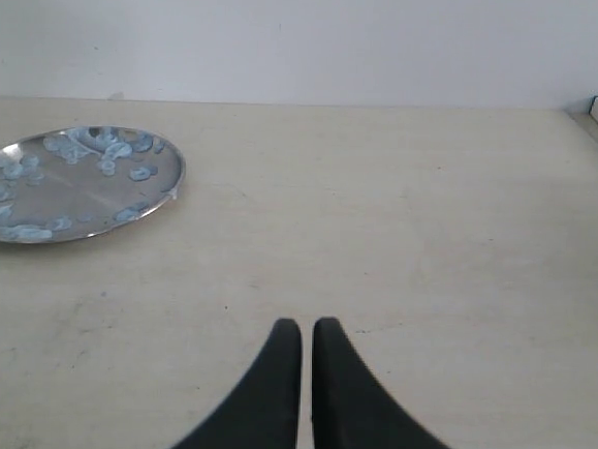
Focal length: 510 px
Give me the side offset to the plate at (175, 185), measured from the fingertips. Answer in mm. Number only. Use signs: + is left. +122
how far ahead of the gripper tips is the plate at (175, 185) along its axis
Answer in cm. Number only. 34.8
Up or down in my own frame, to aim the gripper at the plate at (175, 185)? down
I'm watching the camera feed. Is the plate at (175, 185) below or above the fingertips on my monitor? above
